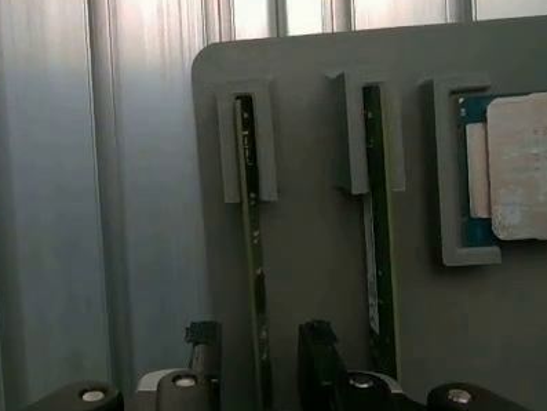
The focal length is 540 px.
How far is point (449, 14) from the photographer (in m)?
0.181

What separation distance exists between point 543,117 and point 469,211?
0.114 ft

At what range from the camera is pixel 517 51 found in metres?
0.177

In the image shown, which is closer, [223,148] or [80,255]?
[223,148]

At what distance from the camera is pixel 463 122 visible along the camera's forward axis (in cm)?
16.7

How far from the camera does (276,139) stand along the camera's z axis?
17.6 centimetres

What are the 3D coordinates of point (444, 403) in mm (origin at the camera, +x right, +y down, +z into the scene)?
(30, 35, 103)

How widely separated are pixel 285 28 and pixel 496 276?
10.6 centimetres

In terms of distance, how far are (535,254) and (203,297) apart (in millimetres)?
110

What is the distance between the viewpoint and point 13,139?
180 mm

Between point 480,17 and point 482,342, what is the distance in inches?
4.21

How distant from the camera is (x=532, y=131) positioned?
166mm

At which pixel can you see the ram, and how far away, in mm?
(252, 228), 163 mm

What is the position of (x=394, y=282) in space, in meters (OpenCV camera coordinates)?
(0.033, 0.021, 0.155)

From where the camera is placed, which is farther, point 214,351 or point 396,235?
point 396,235

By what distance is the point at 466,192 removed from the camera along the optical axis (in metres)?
0.170

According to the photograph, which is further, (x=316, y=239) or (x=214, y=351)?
(x=316, y=239)

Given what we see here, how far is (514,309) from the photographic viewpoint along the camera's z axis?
0.186 meters
